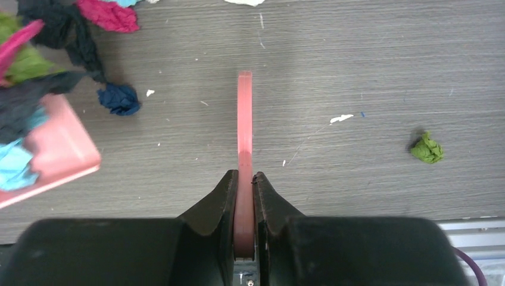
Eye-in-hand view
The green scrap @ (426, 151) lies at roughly 31 cm from the camera.
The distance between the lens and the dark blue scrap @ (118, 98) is 28 cm.
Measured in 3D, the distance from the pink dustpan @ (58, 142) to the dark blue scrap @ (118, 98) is 9 cm.
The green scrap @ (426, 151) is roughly 3 cm across.
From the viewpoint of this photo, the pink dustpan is 21 cm away.
